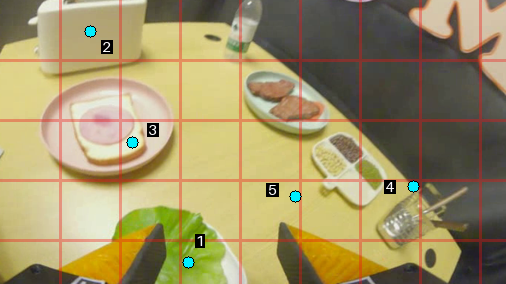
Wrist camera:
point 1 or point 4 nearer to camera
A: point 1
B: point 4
A: point 1
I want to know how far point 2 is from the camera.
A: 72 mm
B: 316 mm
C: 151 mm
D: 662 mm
B: 316 mm
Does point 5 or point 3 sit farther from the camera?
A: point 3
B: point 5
B: point 5
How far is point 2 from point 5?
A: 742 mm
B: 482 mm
B: 482 mm
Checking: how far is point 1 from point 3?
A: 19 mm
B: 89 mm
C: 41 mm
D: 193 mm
D: 193 mm
